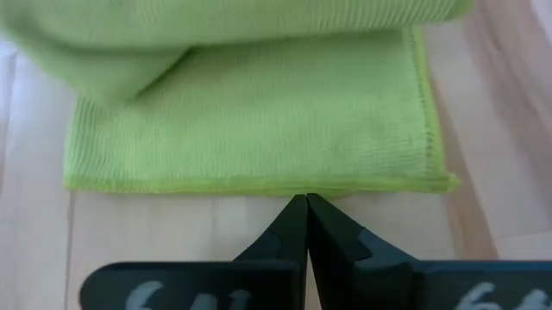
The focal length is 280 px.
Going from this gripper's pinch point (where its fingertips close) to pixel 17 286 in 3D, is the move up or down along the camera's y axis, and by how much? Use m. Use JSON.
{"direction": "down", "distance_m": 0.042}

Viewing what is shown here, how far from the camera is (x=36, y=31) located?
94 mm

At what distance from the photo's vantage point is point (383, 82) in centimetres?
11.2

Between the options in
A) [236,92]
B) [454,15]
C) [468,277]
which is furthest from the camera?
[236,92]

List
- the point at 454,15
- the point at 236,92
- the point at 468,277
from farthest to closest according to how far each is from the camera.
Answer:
1. the point at 236,92
2. the point at 454,15
3. the point at 468,277

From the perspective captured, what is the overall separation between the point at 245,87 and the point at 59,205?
0.110 metres

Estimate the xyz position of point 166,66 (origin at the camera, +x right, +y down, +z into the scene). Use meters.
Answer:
(-0.049, -0.040, 0.122)

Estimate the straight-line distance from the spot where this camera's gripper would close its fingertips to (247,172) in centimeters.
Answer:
2.6

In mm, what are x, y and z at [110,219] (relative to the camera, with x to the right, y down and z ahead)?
(-78, 28, 129)

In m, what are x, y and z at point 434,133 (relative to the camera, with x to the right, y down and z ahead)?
(0.057, -0.009, 0.102)

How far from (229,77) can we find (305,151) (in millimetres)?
50

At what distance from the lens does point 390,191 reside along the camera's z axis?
10.7cm

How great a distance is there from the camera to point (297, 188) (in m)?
0.109

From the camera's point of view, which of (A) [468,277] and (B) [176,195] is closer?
(A) [468,277]

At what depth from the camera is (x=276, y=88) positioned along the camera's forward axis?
0.120 meters

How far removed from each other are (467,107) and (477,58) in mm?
22

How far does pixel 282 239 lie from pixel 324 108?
6.2 centimetres

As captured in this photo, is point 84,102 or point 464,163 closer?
point 464,163

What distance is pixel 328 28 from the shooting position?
0.309ft

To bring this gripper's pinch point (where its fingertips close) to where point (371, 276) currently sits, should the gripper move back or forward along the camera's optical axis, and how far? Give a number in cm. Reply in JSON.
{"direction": "back", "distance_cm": 6.1}

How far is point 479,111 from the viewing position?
4.22 inches

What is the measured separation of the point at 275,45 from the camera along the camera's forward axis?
0.410 feet

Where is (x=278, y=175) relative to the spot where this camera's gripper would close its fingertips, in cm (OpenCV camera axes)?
(-1.0, -1.2, 0.1)

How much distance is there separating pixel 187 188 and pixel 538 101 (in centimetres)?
14.1

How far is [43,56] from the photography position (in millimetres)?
100

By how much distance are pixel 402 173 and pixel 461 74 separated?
0.167 feet

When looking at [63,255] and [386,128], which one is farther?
[63,255]
